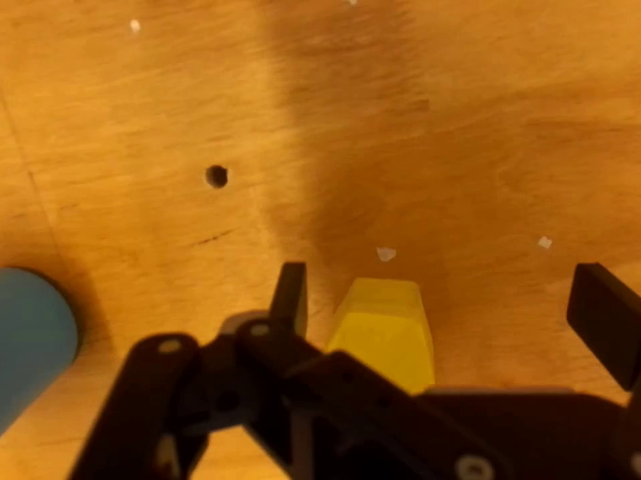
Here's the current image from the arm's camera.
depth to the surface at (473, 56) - 7.0 inches
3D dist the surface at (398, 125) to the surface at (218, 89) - 2.8 inches
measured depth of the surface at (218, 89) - 7.7 inches
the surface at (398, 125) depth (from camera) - 7.4 inches
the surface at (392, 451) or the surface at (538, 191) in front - the surface at (392, 451)
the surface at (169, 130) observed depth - 8.0 inches
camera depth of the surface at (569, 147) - 7.0 inches
